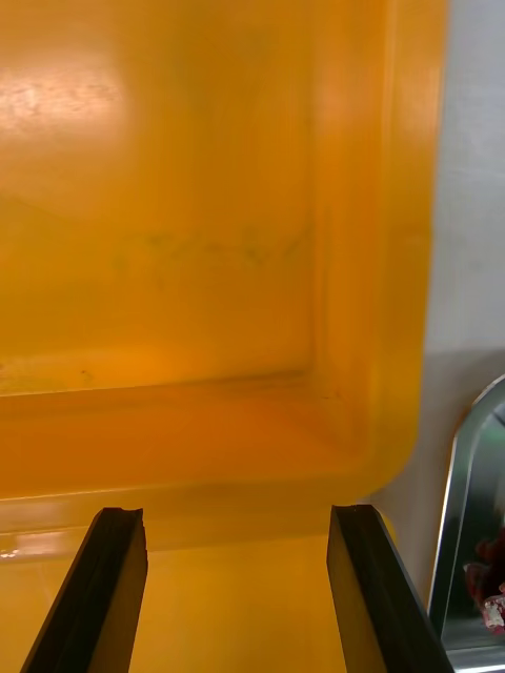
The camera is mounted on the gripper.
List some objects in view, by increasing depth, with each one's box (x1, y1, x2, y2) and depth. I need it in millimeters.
1. yellow plastic bin: [0, 0, 446, 671], 174 mm
2. silver metal tray: [428, 376, 505, 673], 238 mm

